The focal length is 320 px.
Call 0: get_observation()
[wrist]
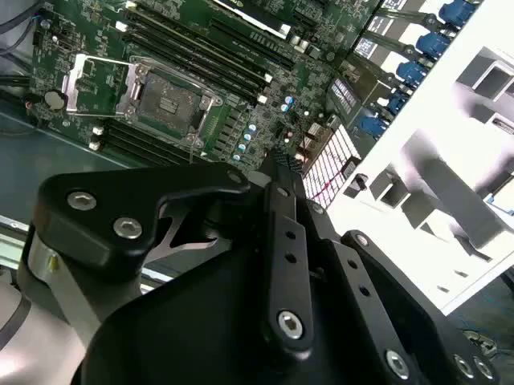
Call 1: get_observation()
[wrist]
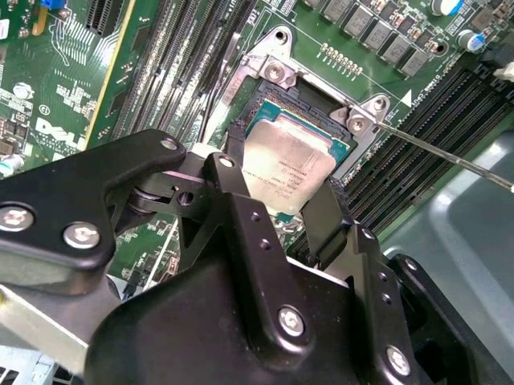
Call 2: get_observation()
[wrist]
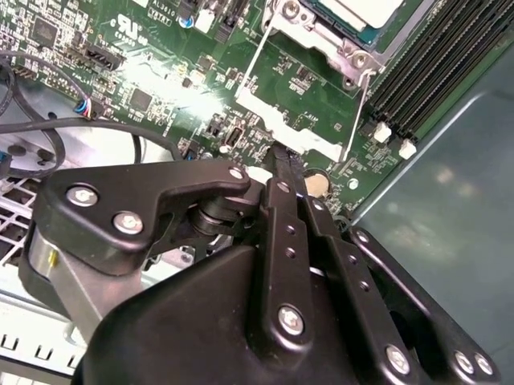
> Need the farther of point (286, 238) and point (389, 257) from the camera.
Ranking point (286, 238) and point (389, 257) by depth, the farther comes out as point (389, 257).
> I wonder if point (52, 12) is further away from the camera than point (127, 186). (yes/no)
yes
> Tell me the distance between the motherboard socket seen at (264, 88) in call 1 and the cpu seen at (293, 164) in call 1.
The distance from the motherboard socket seen at (264, 88) in call 1 to the cpu seen at (293, 164) in call 1 is 37 mm.
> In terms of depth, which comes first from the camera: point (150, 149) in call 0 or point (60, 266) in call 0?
Comparing point (150, 149) in call 0 and point (60, 266) in call 0, the smaller distance from the camera belongs to point (60, 266) in call 0.
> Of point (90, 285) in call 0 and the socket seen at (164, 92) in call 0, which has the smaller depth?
Of point (90, 285) in call 0 and the socket seen at (164, 92) in call 0, nearest the camera position is point (90, 285) in call 0.
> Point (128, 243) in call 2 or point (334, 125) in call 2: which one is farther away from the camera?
When point (128, 243) in call 2 and point (334, 125) in call 2 are compared by camera distance, the farther is point (334, 125) in call 2.
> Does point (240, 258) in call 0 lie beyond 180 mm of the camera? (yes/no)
no
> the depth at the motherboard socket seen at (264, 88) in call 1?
The motherboard socket seen at (264, 88) in call 1 sits 145 mm from the camera.
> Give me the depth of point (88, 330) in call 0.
The picture puts point (88, 330) in call 0 at a depth of 65 mm.
